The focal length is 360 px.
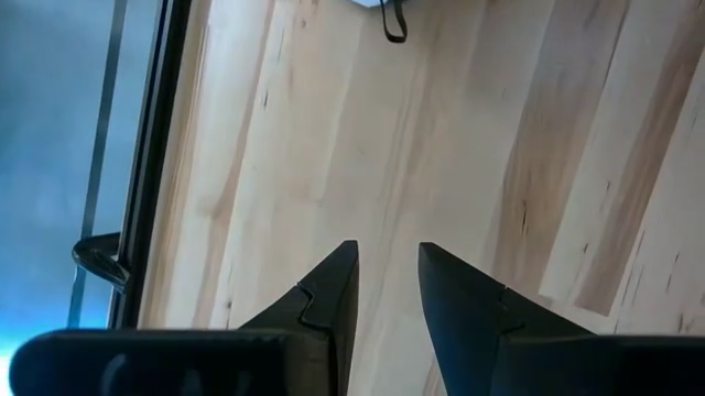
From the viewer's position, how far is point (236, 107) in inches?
13.16

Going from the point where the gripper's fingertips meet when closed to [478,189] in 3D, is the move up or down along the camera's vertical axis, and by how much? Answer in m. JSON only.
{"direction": "up", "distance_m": 0.028}

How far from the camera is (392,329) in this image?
11.29 inches

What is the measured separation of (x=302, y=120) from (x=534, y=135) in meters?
0.185

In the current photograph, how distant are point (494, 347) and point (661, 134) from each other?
24.7 cm

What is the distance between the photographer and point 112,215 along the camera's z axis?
61.58 inches

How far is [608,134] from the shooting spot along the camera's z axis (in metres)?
0.234

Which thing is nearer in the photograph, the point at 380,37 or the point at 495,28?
the point at 495,28

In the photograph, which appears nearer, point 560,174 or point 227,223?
point 560,174

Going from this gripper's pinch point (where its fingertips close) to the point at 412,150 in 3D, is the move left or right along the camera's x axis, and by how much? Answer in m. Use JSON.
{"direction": "right", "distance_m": 0.035}

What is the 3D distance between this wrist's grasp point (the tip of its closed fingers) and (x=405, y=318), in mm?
191

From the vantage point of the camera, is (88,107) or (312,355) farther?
(88,107)

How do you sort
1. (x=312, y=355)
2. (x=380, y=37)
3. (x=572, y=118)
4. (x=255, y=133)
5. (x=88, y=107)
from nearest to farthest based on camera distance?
(x=312, y=355) < (x=572, y=118) < (x=380, y=37) < (x=255, y=133) < (x=88, y=107)

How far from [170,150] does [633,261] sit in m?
0.404

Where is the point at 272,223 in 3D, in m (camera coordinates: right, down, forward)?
(-0.074, 0.020, 0.323)

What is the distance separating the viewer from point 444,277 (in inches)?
3.21

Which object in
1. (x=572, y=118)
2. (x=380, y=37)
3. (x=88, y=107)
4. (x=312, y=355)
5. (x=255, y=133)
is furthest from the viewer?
(x=88, y=107)

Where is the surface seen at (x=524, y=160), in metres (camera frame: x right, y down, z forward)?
(0.120, -0.029, 0.252)

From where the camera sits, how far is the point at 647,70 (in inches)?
8.91

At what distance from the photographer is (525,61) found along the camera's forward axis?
25.1 cm

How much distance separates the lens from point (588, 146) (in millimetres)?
238

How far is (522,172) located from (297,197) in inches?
7.12

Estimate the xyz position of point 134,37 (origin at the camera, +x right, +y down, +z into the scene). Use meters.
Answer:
(-0.944, -0.703, 1.515)

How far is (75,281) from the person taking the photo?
165.3 centimetres

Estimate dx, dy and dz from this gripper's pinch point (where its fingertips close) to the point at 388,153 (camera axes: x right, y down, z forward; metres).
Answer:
(0.017, -0.057, 0.176)

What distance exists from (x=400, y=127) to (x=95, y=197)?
70.54 inches

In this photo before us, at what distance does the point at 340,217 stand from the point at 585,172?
181 mm
